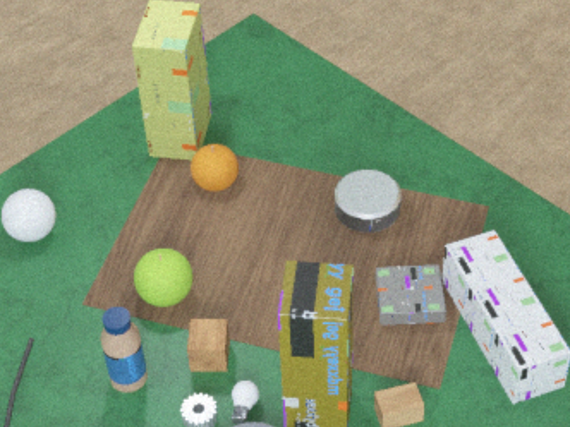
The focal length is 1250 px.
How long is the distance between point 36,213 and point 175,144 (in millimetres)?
217

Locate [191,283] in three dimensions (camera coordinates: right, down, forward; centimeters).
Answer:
(-11.2, 8.4, 150.1)

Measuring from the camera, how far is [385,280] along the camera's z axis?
1.503m

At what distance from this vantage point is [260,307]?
1.511m

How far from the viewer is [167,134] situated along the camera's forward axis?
165.0cm

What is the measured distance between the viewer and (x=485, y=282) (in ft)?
4.721

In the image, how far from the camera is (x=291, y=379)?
130.2cm

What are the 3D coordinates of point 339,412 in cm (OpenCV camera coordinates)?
(5.8, 21.3, 133.7)

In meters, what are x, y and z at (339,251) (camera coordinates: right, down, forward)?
(0.068, 0.047, 1.566)

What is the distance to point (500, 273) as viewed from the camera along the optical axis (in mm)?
1447

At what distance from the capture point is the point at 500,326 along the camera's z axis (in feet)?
4.580

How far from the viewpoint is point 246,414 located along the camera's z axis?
4.566ft

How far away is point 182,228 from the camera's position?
5.248 feet
